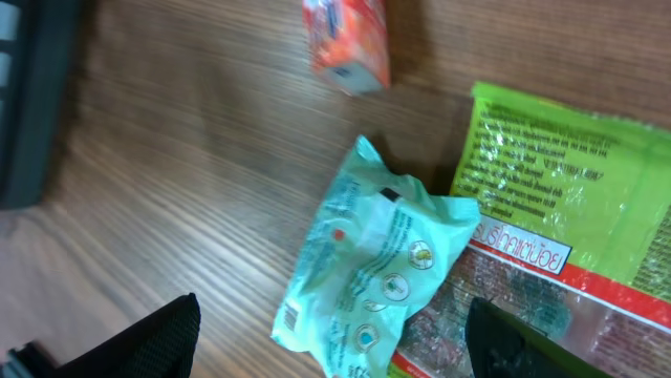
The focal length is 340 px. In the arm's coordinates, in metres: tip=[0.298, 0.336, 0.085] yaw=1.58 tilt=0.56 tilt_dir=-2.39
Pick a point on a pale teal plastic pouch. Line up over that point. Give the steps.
Pale teal plastic pouch: at (390, 232)
Where the gripper would land: (386, 263)
Offset right in the picture ≈ 0.000 m
Offset up in the picture ≈ 0.013 m
Picture right, in the arm's axes = (cos(yaw), sin(yaw)) = (cos(1.58), sin(1.58)) = (-0.009, 1.000)
Picture up, in the arm's axes = (-sin(yaw), cos(yaw)) = (-1.000, -0.009)
Move = offset right × picture right + offset up × picture up = 0.000 × (-0.009, 1.000) + 0.013 × (-1.000, -0.009) = (-0.013, 0.000) m
New position = tip + move = (0.298, 0.336) + (-0.013, 0.000) = (0.285, 0.336) m
Distance to move = √((-0.013)² + 0.000²) = 0.013 m
Lined up before moving (within 0.02 m)? 0.013 < 0.02, so yes
